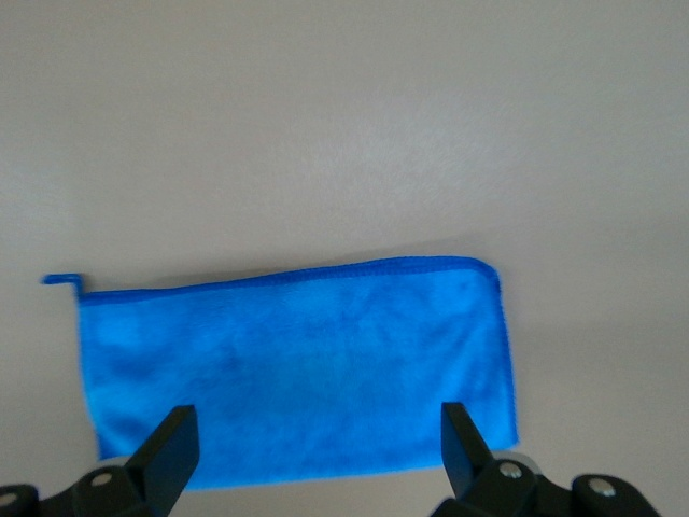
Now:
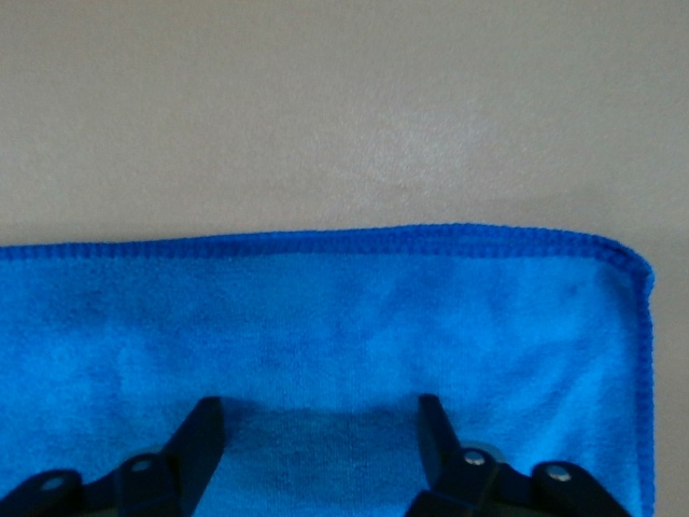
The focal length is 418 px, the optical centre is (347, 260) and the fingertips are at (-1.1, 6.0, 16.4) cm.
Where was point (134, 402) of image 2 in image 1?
[242, 361]
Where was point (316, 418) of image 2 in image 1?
[336, 363]
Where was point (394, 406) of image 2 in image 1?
[375, 353]
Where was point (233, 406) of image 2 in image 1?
[292, 359]
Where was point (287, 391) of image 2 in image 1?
[320, 349]
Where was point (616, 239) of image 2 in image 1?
[480, 259]
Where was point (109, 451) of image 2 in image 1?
[232, 387]
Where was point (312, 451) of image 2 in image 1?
[335, 380]
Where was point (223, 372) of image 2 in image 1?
[286, 342]
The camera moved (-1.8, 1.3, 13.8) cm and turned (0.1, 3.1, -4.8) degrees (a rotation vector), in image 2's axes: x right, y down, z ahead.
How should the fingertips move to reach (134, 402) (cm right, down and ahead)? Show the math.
Match in image 1: (242, 361)
Lens distortion: small
Without the rotation = (242, 361) rotated by (-0.1, -3.1, 4.8) degrees = (209, 353)
Disparity in x = 209 − 134 = 75 px
Pixels from centre = 209 − 347 = -138 px
Depth = (focal length × move right − pixels from centre × move ahead) ÷ disparity = (418 × (-1.8) − (-138) × 13.8) ÷ 75 = (-752.4 − (-1904.4)) ÷ 75 = 1152 ÷ 75 = 15.4 cm
Right of the camera = (x − centre x) × depth ÷ focal length = (134 − 347) × 15.4 ÷ 418 = -7.8 cm
Down from the camera = (y − centre y) × depth ÷ focal length = (402 − 260) × 15.4 ÷ 418 = 5.2 cm
From the fingertips = (right, down, depth) − fingertips = (-7.8, 5.2, 15.4) − (-1.1, 6.0, 16.4) = (-6.7, -0.8, -1.0) cm
Between the fingers? no
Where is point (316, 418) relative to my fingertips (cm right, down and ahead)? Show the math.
Match in image 1: (336, 363)
Lens distortion: small
Without the rotation = (336, 363) rotated by (-0.1, -3.1, 4.8) degrees = (305, 362)
Disparity in y = 362 − 418 = -56 px
Pixels from centre = 362 − 260 = 102 px
Depth = (focal length × move down − pixels from centre × move ahead) ÷ disparity = (418 × 1.3 − 102 × 13.8) ÷ (-56) = (543.4 − 1407.6) ÷ (-56) = -864.2 ÷ (-56) = 15.4 cm
Right of the camera = (x − centre x) × depth ÷ focal length = (316 − 347) × 15.4 ÷ 418 = -1.1 cm
Down from the camera = (y − centre y) × depth ÷ focal length = (418 − 260) × 15.4 ÷ 418 = 5.8 cm
From the fingertips = (right, down, depth) − fingertips = (-1.1, 5.8, 15.4) − (-1.1, 6.0, 16.4) = (0.0, -0.2, -1.0) cm
Between the fingers? yes
